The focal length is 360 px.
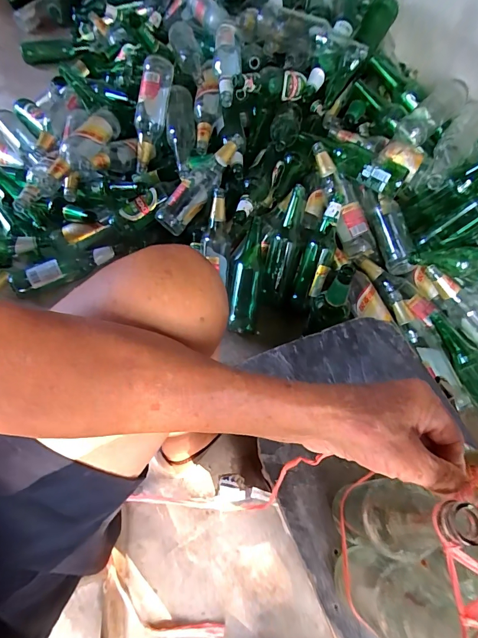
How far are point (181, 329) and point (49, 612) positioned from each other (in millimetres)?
299

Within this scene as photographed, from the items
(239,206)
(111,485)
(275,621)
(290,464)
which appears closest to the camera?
(111,485)

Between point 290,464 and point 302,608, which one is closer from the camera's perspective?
point 290,464

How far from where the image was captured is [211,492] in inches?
27.57

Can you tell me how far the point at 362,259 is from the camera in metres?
0.865

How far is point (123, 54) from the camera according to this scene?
1.150 meters

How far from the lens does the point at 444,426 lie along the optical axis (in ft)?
0.922

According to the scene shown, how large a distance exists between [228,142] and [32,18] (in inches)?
64.03

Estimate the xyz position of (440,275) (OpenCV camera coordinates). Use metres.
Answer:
(0.418, -0.090, 0.755)

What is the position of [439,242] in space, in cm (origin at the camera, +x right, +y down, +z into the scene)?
(45.4, -17.3, 82.3)

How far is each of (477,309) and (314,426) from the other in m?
0.679

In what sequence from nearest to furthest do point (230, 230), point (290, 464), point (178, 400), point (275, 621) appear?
point (178, 400) < point (290, 464) < point (275, 621) < point (230, 230)

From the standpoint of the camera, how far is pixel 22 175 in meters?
0.997

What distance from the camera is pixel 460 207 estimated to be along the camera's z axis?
77.0cm

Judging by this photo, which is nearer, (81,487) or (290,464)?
(81,487)

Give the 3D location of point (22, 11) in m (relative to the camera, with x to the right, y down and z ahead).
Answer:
(-1.049, -1.485, 1.761)

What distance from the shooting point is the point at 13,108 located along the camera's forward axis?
1.099 m

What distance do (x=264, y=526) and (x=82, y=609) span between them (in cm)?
33.2

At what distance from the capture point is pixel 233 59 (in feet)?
3.098

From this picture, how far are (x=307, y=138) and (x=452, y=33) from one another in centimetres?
41.0

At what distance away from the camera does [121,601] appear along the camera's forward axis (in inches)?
23.69

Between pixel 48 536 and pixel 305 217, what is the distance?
77.4cm

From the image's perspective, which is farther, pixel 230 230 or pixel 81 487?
pixel 230 230
